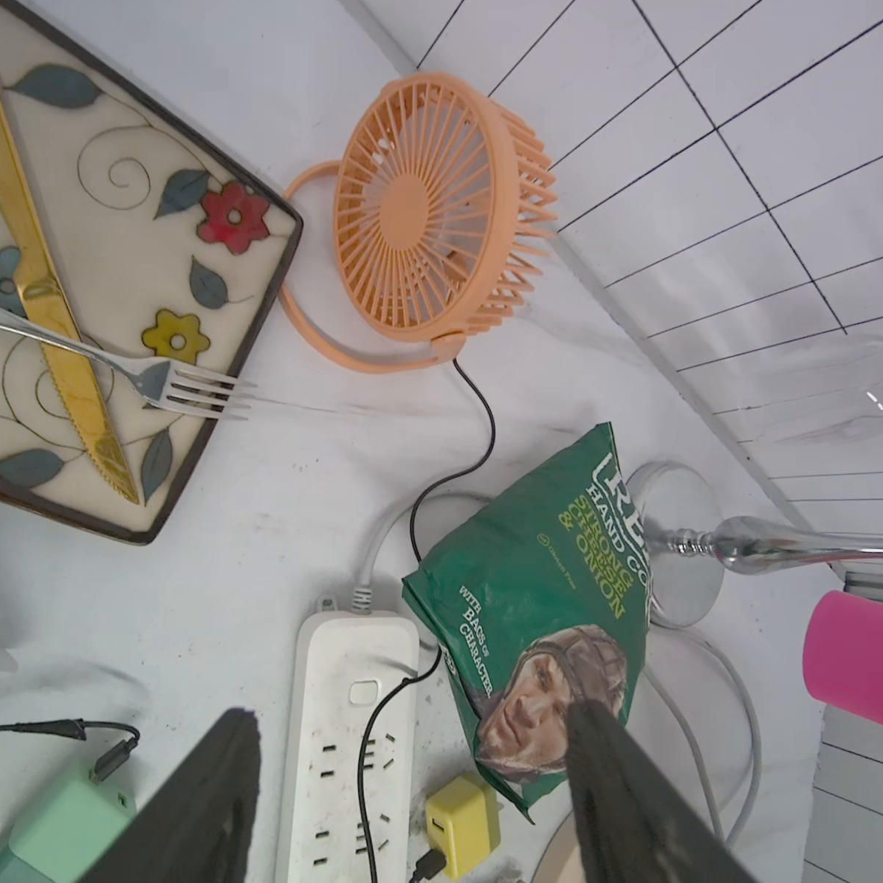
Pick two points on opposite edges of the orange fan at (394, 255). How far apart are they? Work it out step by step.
Real size ≈ 16.6 cm
Endpoints: (309, 343), (524, 123)
Size in the image = √((524 − 309)² + (343 − 123)²) = 308 px
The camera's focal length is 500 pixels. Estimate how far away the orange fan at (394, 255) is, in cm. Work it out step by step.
Depth = focal length × real size / size in the image = 500 × 16.6 / 308 = 26.9 cm
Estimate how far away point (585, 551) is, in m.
0.318
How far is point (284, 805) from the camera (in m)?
0.282
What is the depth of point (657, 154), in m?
0.346
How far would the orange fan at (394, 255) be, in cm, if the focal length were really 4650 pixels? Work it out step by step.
Depth = focal length × real size / size in the image = 4650 × 16.6 / 308 = 250.6 cm
